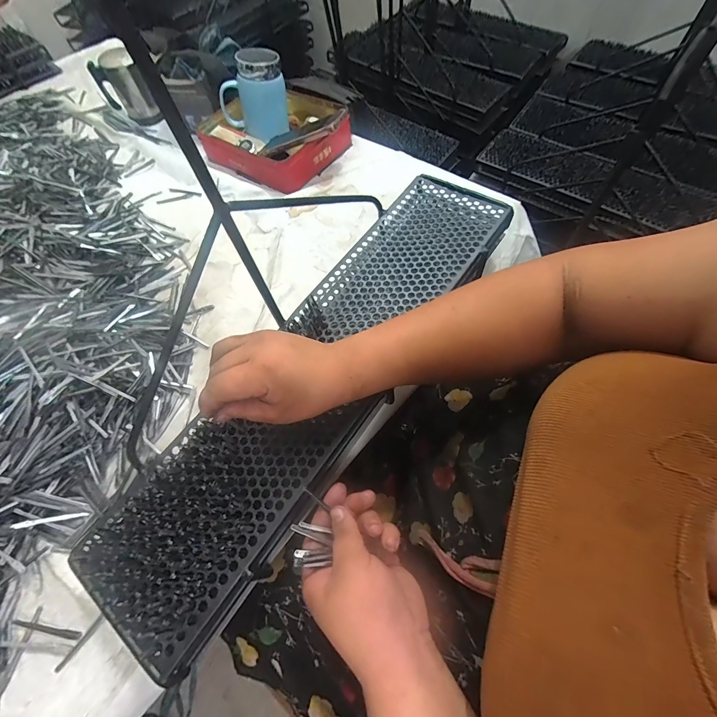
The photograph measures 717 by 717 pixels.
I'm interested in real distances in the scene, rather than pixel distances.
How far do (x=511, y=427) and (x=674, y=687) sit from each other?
20.2 centimetres

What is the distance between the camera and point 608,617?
0.164 m

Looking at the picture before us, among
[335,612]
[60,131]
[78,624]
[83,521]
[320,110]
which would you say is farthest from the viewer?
[60,131]

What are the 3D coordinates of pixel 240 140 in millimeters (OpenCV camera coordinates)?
(-219, -406, 642)

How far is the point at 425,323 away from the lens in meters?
0.302

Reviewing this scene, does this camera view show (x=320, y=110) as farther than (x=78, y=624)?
Yes

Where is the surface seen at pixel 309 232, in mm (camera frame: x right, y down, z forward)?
(-81, -209, 571)

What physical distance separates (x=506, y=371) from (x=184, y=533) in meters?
0.326

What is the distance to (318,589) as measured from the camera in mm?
252

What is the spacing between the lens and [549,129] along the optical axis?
2.831ft

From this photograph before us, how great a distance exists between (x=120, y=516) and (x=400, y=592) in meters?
0.258

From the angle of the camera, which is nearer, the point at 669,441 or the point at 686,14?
the point at 669,441

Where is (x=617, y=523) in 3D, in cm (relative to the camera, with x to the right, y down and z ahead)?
(13.5, 8.6, 18.0)

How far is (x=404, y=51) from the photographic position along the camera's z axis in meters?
0.987

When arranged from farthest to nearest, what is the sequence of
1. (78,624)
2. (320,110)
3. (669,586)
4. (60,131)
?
1. (60,131)
2. (320,110)
3. (78,624)
4. (669,586)

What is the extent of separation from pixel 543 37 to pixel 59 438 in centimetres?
161.1

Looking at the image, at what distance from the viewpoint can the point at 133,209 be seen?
60.8 centimetres

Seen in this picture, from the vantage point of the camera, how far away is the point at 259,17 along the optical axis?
4.612 ft

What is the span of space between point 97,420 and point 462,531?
42.9 cm

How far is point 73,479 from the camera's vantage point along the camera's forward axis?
1.286ft

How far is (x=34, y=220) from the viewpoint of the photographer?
533 millimetres
